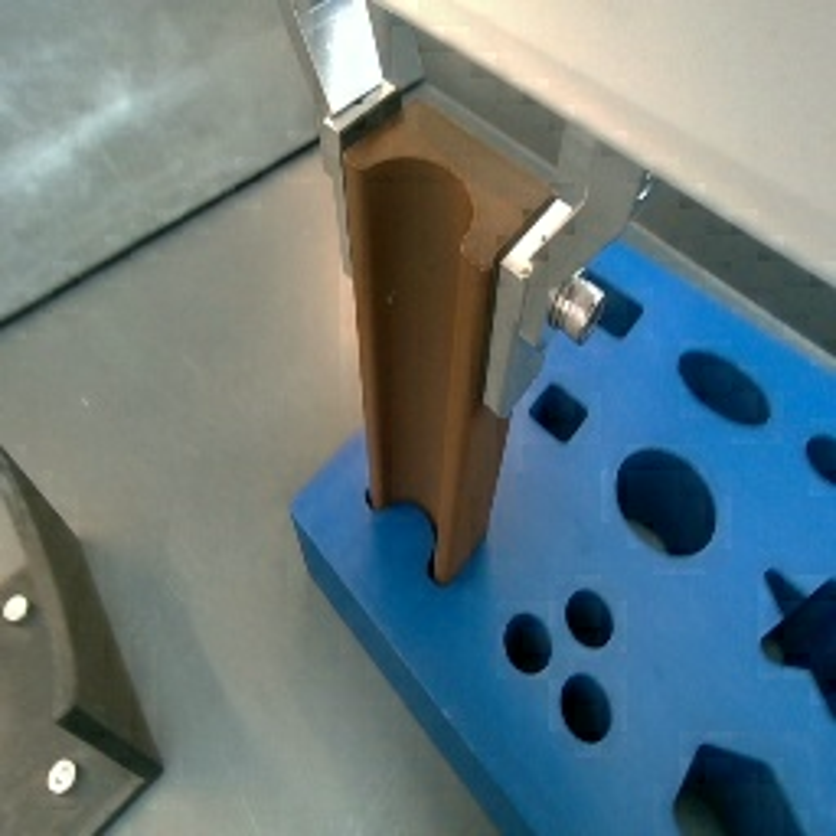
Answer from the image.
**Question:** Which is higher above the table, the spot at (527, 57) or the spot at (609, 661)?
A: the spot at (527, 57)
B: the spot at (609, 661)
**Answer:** A

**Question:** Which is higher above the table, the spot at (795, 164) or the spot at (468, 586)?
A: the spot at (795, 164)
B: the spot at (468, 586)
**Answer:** A

